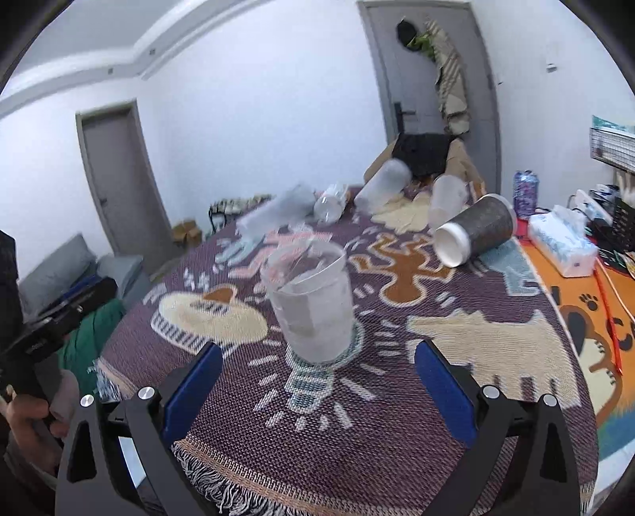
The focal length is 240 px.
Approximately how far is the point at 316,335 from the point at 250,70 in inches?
86.87

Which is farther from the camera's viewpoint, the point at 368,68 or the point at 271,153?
the point at 271,153

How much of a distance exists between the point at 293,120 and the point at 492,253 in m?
1.828

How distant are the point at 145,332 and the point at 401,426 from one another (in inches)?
14.50

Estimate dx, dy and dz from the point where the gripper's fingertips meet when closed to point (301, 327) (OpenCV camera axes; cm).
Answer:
(-1.3, 0.7, 5.8)

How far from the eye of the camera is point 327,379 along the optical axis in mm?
209

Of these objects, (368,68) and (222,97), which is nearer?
(368,68)

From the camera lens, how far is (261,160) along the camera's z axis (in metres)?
1.920

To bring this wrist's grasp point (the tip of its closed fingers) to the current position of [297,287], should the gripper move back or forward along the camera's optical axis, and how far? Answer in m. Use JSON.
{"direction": "forward", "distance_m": 0.040}

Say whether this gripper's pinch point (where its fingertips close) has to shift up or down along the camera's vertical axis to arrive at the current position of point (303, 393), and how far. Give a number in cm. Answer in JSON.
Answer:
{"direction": "down", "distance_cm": 7.2}

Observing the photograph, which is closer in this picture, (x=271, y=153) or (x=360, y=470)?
(x=360, y=470)

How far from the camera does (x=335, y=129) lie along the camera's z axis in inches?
63.56

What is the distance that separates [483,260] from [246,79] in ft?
7.120

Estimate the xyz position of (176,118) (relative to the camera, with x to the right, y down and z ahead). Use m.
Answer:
(-1.461, -1.591, 1.842)

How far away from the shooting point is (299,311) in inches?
6.99

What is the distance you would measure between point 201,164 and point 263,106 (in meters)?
0.906

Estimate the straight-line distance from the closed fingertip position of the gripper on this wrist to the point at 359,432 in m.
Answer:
0.096

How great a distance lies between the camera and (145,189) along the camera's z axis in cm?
213.9

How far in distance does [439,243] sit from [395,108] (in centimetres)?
159.6

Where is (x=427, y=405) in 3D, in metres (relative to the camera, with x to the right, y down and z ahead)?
(0.090, 0.109, 0.162)

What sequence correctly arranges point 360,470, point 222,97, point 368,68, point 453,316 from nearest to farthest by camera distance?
point 360,470, point 453,316, point 368,68, point 222,97

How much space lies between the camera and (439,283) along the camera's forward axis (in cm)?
28.9

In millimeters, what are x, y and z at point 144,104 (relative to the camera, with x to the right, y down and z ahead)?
(-2004, -1947, 1782)

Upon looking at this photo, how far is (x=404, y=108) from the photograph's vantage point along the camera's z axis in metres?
1.363

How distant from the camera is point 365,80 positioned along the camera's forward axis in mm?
1325

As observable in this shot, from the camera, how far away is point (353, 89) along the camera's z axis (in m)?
1.391

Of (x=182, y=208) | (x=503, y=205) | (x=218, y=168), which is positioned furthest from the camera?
(x=182, y=208)
